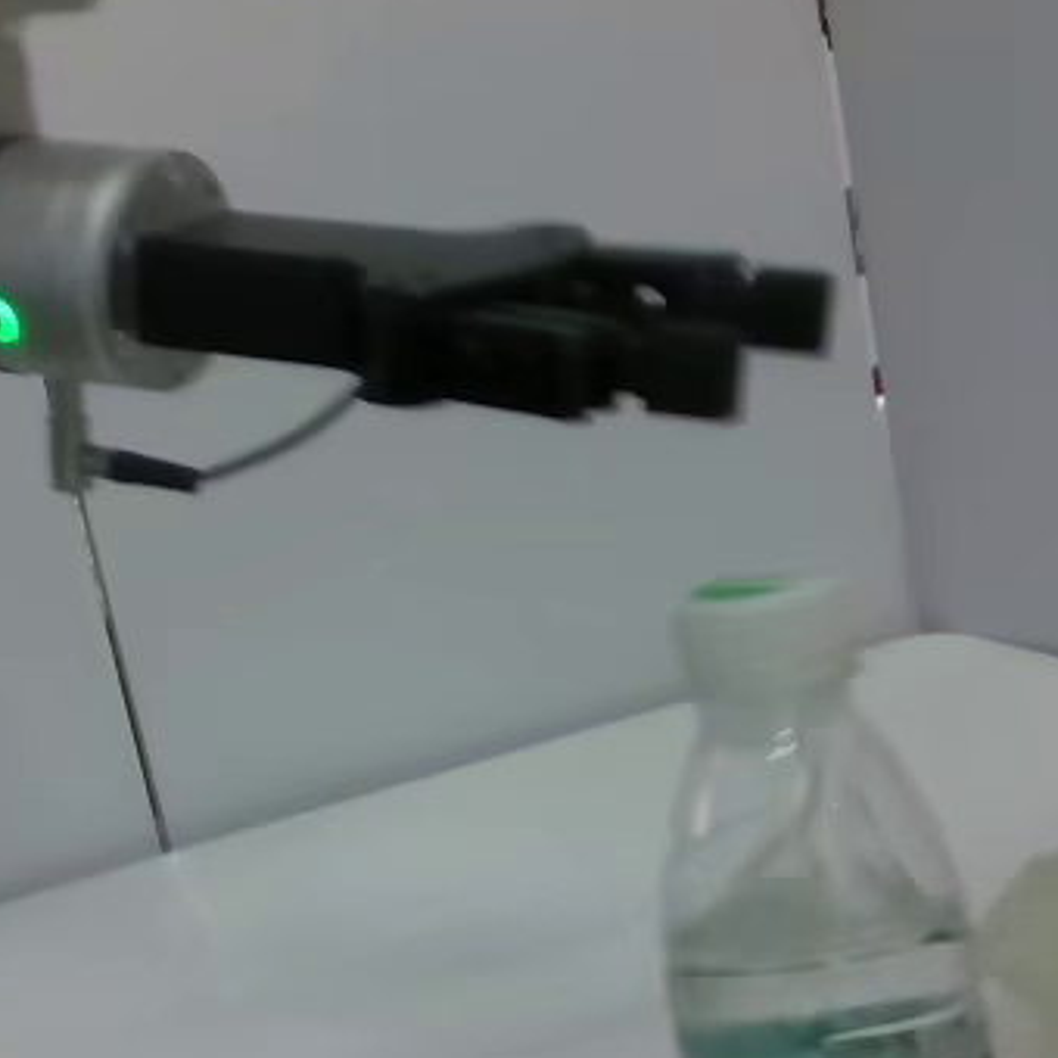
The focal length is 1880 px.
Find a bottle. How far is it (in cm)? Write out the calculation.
Pixel: (823, 978)
Endpoints: (672, 1013), (973, 959)
Size in pixels = √((973 - 672)² + (1013 - 959)²) = 306 px
Real size ≈ 5.8 cm
Depth = focal length · real size / size in pixels = 1880 · 5.8 / 306 = 35.6 cm
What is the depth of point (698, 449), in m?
0.931
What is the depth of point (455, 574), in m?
0.906
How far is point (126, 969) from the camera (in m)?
0.742
